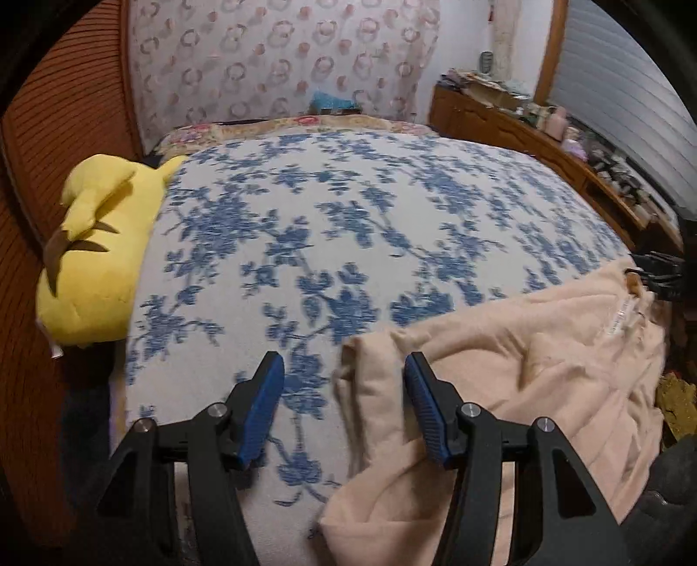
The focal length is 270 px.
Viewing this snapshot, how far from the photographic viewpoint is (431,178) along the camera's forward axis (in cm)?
26.3

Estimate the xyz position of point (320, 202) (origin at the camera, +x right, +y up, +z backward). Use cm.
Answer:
(-2.1, 7.1, -21.1)

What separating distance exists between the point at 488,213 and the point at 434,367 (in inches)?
7.54

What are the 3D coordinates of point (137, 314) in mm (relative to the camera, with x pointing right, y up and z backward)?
(-129, -15, -129)

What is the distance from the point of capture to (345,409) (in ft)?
0.376

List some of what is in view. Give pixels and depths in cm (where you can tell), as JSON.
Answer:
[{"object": "bed", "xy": [348, 217], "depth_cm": 20.1}, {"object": "slatted wooden doors", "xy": [52, 130]}, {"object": "peach shirt", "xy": [522, 348], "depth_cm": 12.0}, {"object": "yellow plush toy", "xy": [96, 261]}]

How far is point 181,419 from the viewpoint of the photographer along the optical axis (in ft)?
0.326

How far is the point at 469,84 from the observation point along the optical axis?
136.3 centimetres

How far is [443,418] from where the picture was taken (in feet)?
0.239

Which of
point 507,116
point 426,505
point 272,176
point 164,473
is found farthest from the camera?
point 507,116

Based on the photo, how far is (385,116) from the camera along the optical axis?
6.001ft

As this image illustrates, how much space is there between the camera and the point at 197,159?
25.8 cm

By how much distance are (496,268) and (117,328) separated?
45.0 cm

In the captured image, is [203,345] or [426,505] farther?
[203,345]

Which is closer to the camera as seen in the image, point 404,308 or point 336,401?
point 336,401

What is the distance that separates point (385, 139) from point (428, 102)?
214.7cm

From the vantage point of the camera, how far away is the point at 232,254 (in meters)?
0.167

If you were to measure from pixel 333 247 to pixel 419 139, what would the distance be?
0.283 meters
